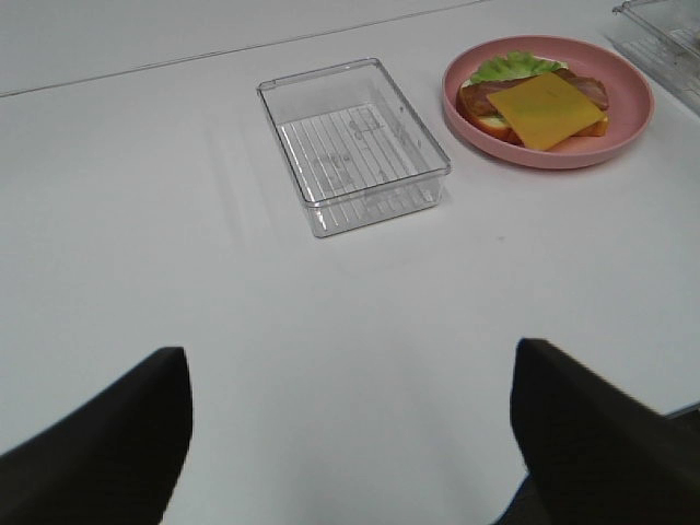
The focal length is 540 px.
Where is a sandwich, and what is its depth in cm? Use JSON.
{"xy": [523, 98], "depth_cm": 54.7}
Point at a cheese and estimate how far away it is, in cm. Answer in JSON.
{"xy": [545, 109], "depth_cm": 54.0}
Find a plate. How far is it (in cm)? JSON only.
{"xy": [630, 97], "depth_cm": 56.5}
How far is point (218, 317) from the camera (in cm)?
42.4
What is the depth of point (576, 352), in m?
0.393
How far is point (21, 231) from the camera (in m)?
0.492
